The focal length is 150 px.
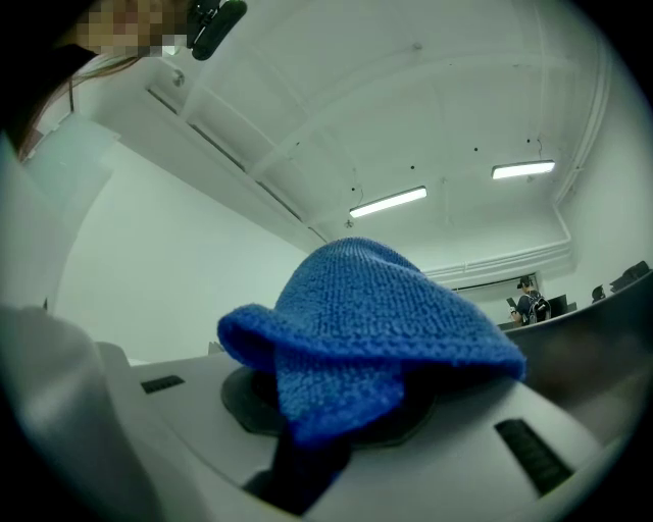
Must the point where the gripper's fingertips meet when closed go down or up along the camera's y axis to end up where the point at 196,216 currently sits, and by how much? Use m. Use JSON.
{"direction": "up", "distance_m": 0.540}

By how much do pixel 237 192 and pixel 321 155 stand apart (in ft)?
4.91

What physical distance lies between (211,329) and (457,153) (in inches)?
157.05

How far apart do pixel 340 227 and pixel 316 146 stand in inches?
76.06

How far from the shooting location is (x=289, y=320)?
0.06 metres

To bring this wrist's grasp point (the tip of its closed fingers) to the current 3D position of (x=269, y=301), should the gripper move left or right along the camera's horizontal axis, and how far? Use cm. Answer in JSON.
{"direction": "left", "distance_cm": 86.7}

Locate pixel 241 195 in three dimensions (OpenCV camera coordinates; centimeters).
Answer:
(-149.7, -103.6, 226.8)

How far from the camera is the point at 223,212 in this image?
1.82m

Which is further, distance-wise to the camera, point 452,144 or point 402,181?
point 402,181

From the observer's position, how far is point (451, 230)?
259.7 centimetres

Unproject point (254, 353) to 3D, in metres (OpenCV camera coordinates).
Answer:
(-0.035, 0.045, 0.061)

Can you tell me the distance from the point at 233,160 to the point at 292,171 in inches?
42.49

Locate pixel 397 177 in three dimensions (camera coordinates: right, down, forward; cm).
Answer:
(112.0, -134.2, 233.0)

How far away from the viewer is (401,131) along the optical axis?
164.0cm

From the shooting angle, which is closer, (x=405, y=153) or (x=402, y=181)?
(x=405, y=153)

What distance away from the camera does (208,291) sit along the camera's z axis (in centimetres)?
143.0

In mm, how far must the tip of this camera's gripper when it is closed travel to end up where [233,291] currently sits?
2004

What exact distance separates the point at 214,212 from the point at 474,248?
13.957 feet

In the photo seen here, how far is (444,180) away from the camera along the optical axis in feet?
6.68

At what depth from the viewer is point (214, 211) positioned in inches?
67.01

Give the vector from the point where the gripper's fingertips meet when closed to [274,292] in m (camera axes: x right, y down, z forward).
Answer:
(-0.828, 0.467, 2.089)

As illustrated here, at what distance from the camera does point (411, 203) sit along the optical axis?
8.652 feet

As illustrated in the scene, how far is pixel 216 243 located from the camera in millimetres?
1646

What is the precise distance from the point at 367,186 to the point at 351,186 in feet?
0.96

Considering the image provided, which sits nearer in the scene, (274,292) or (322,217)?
(274,292)
